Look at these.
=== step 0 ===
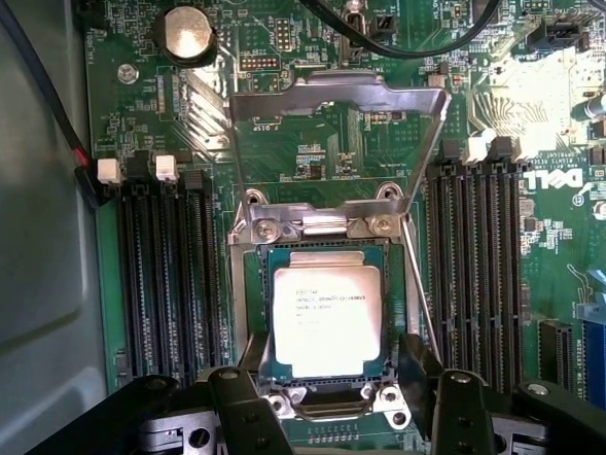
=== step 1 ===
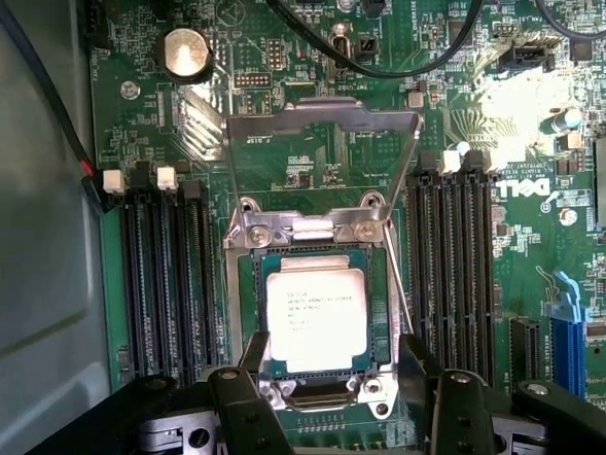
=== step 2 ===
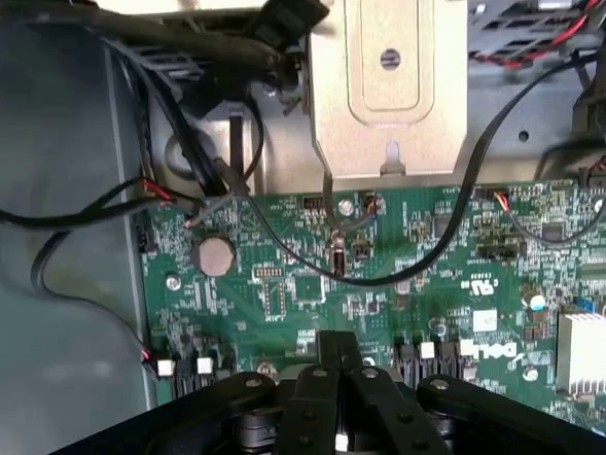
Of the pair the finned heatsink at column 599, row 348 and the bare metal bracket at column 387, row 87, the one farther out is the finned heatsink.
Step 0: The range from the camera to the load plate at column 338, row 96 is 11cm.
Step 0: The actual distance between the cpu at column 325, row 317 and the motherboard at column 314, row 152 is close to 7cm.
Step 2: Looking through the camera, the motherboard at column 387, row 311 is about 22cm away.
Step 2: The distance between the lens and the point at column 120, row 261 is 20cm.
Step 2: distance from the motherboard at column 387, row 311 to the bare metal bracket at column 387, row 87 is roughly 13cm
